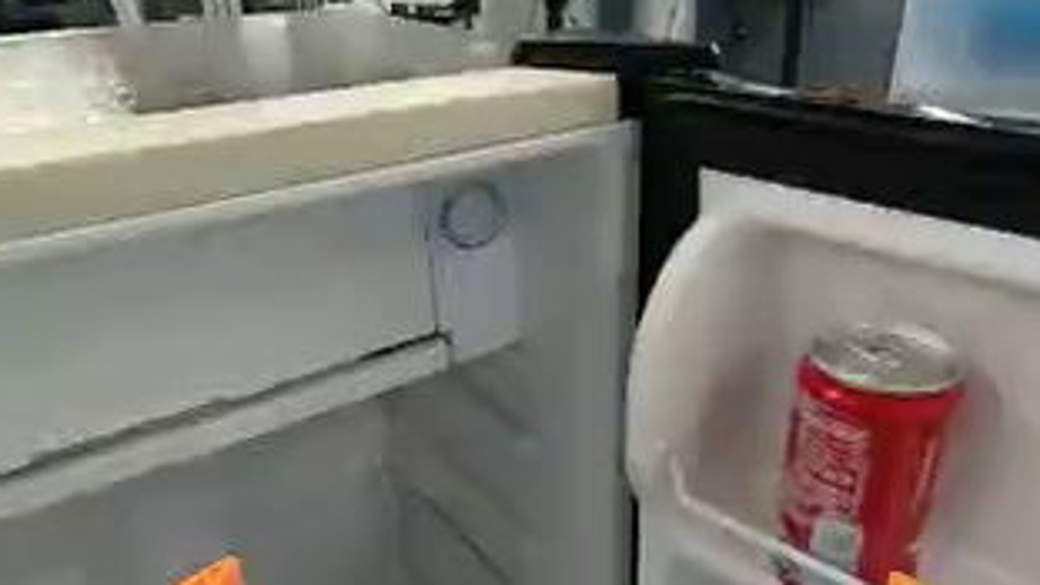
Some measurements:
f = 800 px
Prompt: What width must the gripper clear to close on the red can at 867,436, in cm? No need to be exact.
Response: 5

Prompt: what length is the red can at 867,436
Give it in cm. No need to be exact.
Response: 9

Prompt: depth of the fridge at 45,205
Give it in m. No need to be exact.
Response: 0.25

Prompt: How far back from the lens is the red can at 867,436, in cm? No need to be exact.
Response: 27

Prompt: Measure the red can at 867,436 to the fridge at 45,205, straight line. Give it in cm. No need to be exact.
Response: 27

